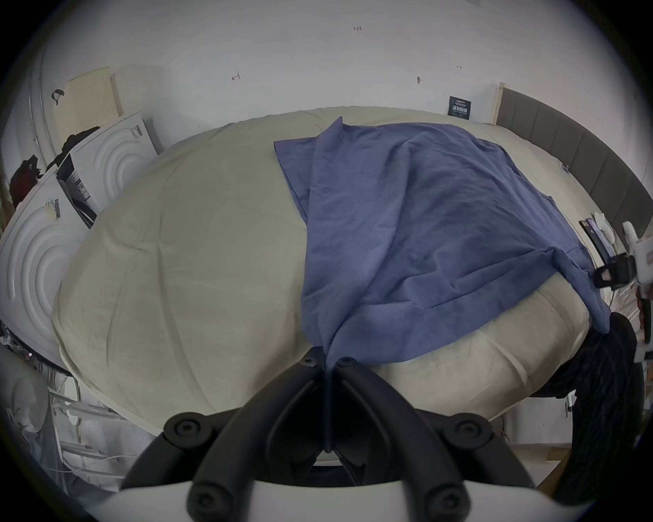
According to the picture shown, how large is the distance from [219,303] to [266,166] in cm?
28.1

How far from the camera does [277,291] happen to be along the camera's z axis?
180 mm

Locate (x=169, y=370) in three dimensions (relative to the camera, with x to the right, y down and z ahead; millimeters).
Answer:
(-158, 109, 136)

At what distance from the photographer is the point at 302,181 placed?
28.3 centimetres

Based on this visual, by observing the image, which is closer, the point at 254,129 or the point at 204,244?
the point at 204,244

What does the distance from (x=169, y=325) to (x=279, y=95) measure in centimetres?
113.5

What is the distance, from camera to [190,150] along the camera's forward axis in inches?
22.26

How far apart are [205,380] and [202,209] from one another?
0.855ft

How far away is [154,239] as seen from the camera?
25.0 centimetres

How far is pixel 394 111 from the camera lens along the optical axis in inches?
25.77

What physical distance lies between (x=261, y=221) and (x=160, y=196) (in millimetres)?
352

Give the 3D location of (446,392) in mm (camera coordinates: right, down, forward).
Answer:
(142, 155, 172)

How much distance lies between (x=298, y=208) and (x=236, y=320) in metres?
0.155

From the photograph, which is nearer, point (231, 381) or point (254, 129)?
point (231, 381)

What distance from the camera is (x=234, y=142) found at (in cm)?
50.6

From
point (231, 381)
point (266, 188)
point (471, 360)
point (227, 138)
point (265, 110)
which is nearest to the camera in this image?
point (231, 381)

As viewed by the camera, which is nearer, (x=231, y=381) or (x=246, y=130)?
(x=231, y=381)

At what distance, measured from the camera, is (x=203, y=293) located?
18.3 cm

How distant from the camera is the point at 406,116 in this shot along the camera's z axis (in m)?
0.599

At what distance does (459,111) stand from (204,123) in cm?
154.9

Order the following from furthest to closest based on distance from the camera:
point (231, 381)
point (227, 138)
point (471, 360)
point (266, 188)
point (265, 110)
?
point (265, 110) > point (227, 138) > point (266, 188) > point (471, 360) > point (231, 381)

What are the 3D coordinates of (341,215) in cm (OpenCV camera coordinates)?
(1.7, -5.2, 22.2)

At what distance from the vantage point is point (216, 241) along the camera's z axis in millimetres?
229
